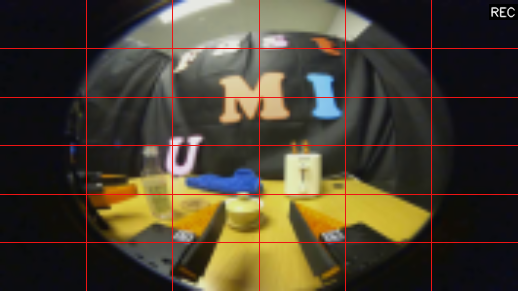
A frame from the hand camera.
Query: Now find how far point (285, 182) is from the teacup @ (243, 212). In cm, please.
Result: 25.1 centimetres
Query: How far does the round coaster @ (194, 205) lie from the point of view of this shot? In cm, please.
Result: 32.7 centimetres
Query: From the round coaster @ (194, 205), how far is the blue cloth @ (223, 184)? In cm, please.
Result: 17.7 centimetres
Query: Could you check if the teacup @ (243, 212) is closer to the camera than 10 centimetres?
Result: No
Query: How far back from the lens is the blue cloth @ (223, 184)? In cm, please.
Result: 49.2 centimetres
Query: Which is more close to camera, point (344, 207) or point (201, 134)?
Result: Point (344, 207)
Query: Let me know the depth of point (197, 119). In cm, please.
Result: 75.1 centimetres
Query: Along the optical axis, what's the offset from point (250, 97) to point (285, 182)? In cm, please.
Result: -22.8 centimetres
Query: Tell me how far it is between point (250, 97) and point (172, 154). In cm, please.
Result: 68.9 centimetres
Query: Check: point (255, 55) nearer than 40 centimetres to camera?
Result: No
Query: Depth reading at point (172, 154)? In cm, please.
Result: 77.6 centimetres
